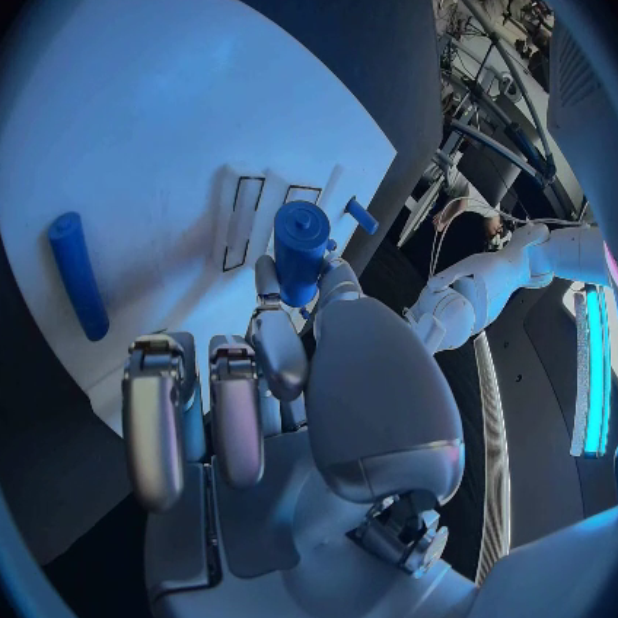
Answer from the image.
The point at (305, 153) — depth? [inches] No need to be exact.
It's about 5 in away.
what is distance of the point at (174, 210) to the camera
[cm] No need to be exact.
Estimated at 8 cm.
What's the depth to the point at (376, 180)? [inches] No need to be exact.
10 in or so.
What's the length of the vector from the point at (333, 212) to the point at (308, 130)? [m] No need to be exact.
Approximately 0.10 m.
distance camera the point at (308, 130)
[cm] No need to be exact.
Roughly 12 cm from the viewpoint.
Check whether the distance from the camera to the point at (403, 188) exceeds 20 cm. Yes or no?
Yes.
